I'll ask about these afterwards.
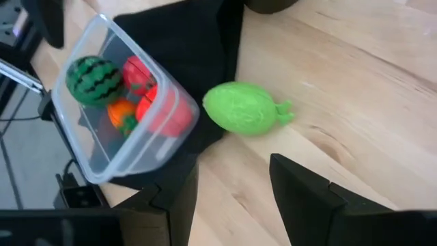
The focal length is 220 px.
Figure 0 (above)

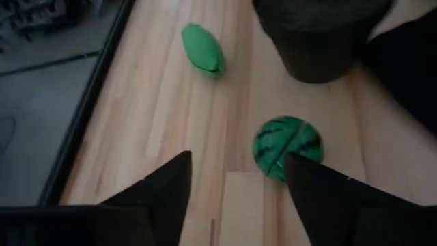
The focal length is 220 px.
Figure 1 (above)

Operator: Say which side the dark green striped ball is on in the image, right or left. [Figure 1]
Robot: right
